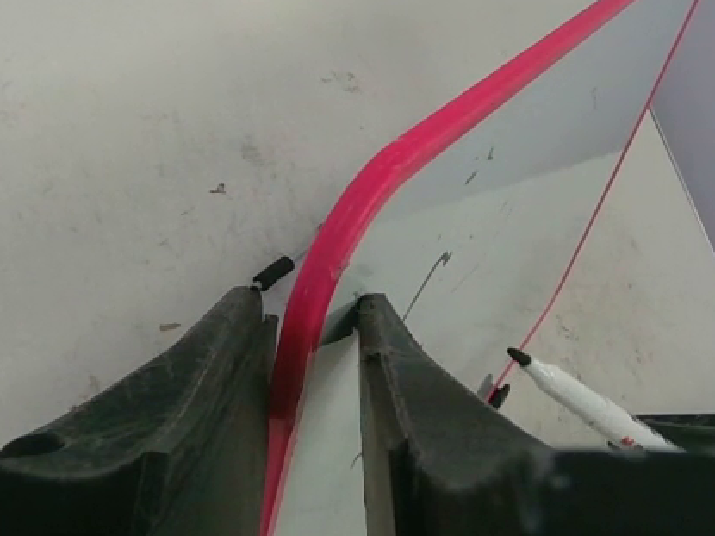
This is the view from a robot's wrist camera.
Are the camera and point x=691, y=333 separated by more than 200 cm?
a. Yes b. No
b.
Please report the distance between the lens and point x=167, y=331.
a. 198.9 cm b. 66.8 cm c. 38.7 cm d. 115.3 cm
c.
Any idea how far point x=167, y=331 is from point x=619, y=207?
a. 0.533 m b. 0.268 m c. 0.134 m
a.
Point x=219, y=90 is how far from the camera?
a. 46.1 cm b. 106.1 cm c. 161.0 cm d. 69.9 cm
a.
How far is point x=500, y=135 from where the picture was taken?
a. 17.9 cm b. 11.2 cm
a.
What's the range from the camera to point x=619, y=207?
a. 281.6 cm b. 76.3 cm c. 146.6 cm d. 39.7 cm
b.
